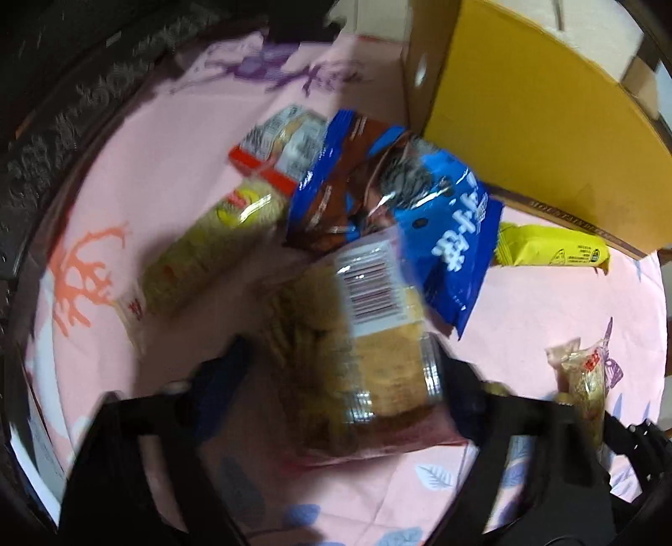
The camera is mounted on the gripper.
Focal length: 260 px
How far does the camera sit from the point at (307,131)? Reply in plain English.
In camera coordinates, the point at (307,131) has a depth of 131 mm.

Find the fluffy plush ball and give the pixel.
I don't see any fluffy plush ball in this image.

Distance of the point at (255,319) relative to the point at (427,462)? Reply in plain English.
A straight line from the point at (427,462) to the point at (255,319) would be 112 mm long.

